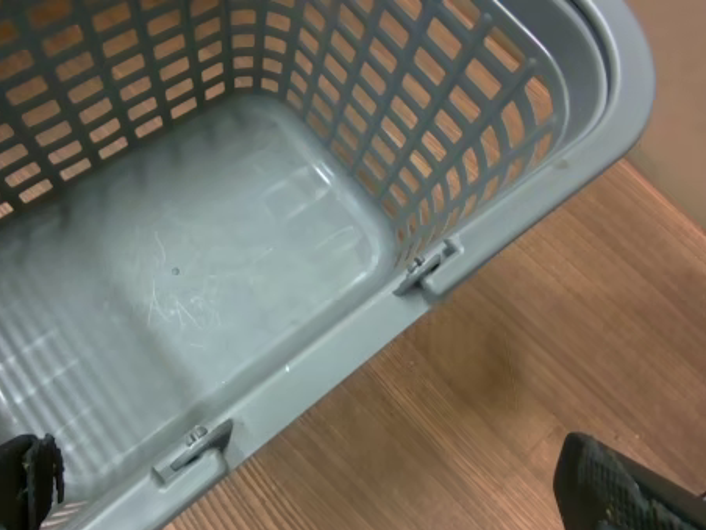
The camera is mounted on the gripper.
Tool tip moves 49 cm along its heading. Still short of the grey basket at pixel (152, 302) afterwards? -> No.
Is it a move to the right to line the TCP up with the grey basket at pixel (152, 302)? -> No.
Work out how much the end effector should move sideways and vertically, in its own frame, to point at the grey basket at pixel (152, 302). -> Left 12.6 cm and down 12.9 cm.
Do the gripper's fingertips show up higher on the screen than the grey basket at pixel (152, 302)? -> No.
